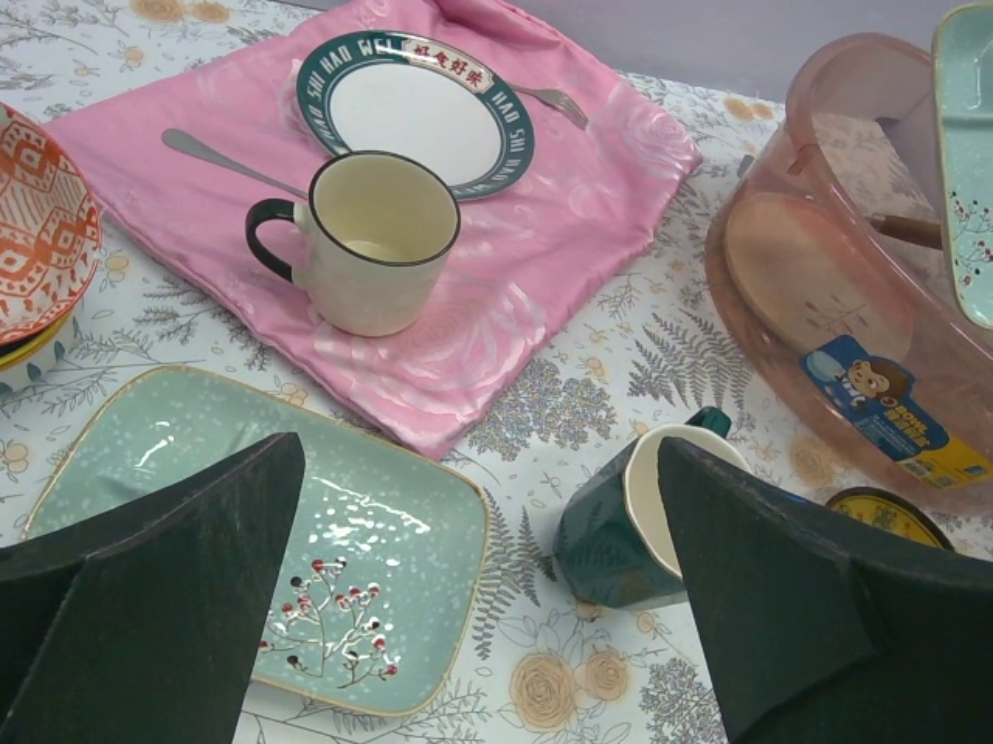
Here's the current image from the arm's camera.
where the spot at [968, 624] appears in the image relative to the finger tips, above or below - below
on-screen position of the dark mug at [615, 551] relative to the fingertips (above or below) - below
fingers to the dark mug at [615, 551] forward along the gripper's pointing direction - 4.3 cm
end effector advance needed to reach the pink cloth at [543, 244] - 31.4 cm
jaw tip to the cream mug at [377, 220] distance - 29.7 cm
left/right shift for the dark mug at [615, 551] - right: 6.5 cm
